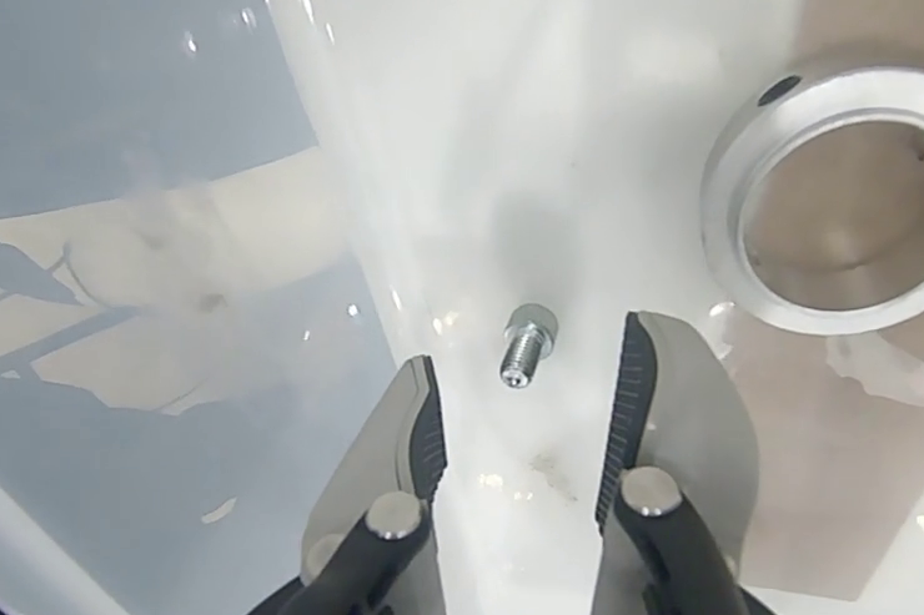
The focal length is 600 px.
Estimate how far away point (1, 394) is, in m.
0.067
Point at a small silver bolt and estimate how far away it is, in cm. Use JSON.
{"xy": [521, 343], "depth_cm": 14.2}
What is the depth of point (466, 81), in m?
0.116
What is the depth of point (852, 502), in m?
0.166
